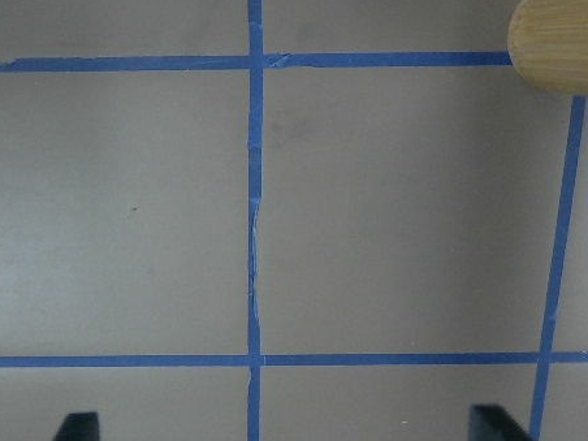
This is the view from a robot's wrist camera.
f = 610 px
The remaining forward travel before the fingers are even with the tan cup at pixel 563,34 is 0.215 metres.
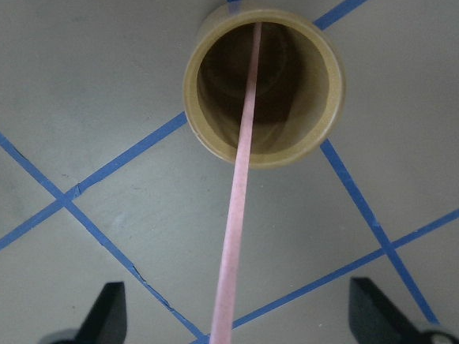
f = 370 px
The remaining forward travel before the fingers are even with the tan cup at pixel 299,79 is 0.103 metres.
